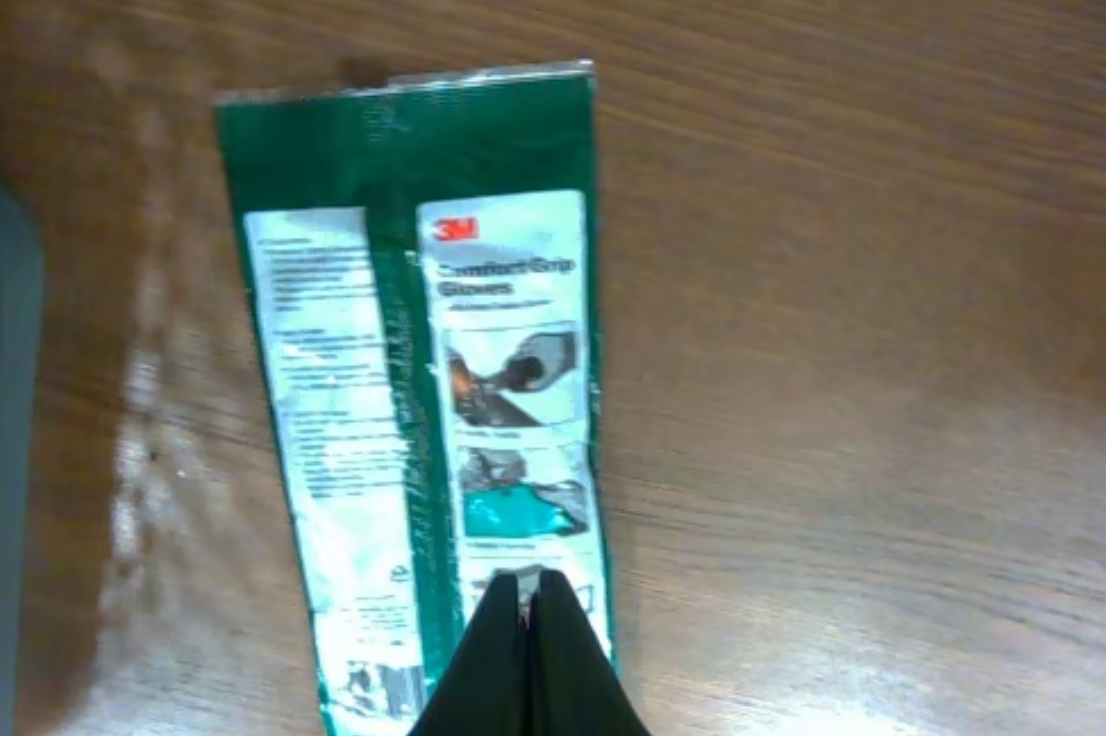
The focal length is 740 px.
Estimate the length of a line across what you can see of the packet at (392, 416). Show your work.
True size ~ 13.3 cm
Endpoints: (274, 429), (598, 395)
Apparent size = sqrt((598 - 274)**2 + (429 - 395)**2) = 326 px
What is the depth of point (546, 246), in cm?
27.4
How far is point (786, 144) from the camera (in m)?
0.266
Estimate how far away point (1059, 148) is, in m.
0.259
